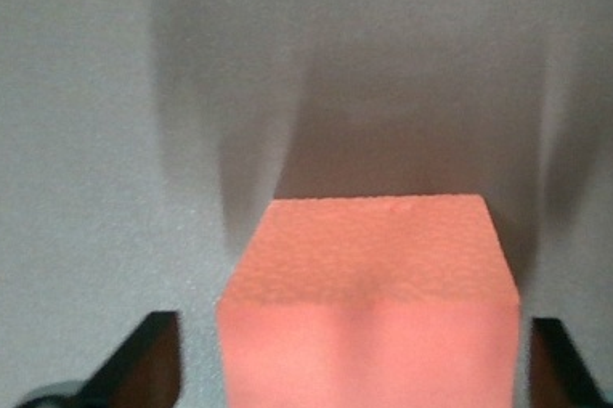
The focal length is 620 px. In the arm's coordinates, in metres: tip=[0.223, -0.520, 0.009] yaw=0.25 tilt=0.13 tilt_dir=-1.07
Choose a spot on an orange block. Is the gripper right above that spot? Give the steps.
Orange block: at (366, 367)
Going straight down, the gripper lands at: (355, 351)
Error right in the image: about 0.004 m
Error up in the image: about 0.023 m (measured in the arm's xy plane; from this camera angle, the point appears below the landing spot)
Image right, in the arm's axes = (cos(yaw), sin(yaw)) = (cos(0.25), sin(0.25)) = (0.969, 0.247)
Image up, in the arm's axes = (-sin(yaw), cos(yaw)) = (-0.247, 0.969)
Move = error right * image right + error up * image up = 0.004 * (0.969, 0.247) + 0.023 * (-0.247, 0.969) = (-0.002, 0.023) m
Goal = tip + move = (0.223, -0.520) + (-0.002, 0.023) = (0.221, -0.497) m
Length of the move = sqrt((-0.002)^2 + 0.023^2) = 0.023 m
Lined up (within 0.02 m)? 0.023 >= 0.02, so no
